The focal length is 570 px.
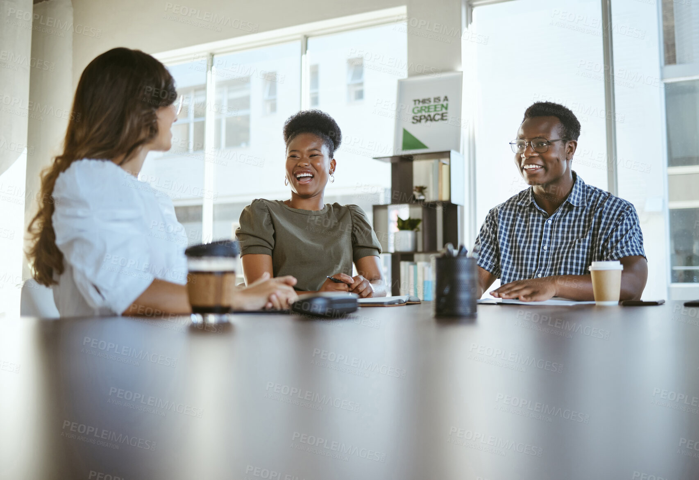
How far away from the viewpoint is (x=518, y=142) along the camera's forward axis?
2412mm

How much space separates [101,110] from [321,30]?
4.11 m

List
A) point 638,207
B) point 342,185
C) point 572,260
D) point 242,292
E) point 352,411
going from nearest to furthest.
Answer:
1. point 352,411
2. point 242,292
3. point 572,260
4. point 638,207
5. point 342,185

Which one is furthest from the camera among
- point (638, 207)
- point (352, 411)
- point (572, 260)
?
point (638, 207)

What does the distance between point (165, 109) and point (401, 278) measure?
3.00m

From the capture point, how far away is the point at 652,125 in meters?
3.98

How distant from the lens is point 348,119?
16.2 ft

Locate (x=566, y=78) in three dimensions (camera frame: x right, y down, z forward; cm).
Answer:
(161, -120, 424)

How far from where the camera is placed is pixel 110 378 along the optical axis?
1.36 ft

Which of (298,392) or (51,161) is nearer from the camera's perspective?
(298,392)

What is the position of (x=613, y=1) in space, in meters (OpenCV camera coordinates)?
(1.91, -1.72, 4.12)

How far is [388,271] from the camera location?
15.0 feet

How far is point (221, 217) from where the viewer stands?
554cm

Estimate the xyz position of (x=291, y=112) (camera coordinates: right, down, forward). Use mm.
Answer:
(-534, -1165, 5219)

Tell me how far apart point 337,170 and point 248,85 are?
1346 mm

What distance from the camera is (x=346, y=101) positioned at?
4.96 m

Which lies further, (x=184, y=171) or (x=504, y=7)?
(x=184, y=171)

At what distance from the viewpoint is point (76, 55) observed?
588 cm

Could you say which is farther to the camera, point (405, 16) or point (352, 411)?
point (405, 16)

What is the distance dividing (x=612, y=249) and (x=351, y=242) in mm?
967

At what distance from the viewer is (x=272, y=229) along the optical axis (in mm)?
2176

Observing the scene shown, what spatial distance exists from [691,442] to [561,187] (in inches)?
84.6

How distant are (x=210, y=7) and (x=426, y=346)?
5.52 meters
